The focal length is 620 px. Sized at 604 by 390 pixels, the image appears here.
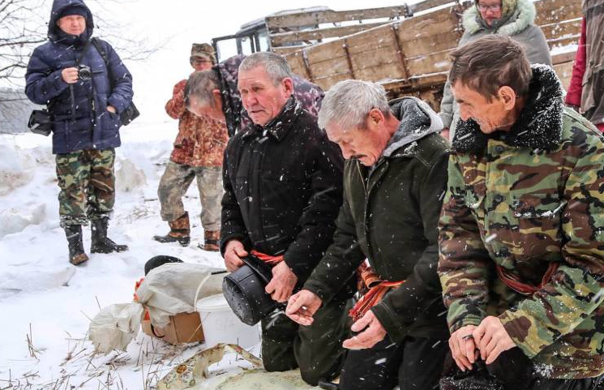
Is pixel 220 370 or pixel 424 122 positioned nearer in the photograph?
pixel 424 122

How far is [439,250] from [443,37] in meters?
5.29

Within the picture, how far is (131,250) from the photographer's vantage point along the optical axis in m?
5.61

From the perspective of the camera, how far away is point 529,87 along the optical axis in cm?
195

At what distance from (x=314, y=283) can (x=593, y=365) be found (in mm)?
1234

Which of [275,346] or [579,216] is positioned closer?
[579,216]

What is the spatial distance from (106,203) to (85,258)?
504mm

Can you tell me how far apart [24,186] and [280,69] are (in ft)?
26.5

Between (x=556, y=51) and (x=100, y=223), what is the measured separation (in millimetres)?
4910

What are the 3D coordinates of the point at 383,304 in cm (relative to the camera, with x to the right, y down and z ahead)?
(31, 42, 237)

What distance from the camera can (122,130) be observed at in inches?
709

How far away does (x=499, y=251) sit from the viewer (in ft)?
6.71

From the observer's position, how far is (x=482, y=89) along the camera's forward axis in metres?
1.92

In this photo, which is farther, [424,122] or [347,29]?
[347,29]

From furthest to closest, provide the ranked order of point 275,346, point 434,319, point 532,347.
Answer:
1. point 275,346
2. point 434,319
3. point 532,347

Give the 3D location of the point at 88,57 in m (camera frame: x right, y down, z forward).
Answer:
(-1.83, -1.18, 5.32)

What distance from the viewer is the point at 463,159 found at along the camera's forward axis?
212 centimetres

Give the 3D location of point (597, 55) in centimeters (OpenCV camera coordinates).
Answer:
(179, -85, 369)

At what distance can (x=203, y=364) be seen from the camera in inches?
129

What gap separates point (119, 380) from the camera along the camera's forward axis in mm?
3225

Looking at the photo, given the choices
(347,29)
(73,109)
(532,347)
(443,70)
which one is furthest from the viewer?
(347,29)

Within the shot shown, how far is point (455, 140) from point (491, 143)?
0.15 m

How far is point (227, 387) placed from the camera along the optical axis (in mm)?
3067
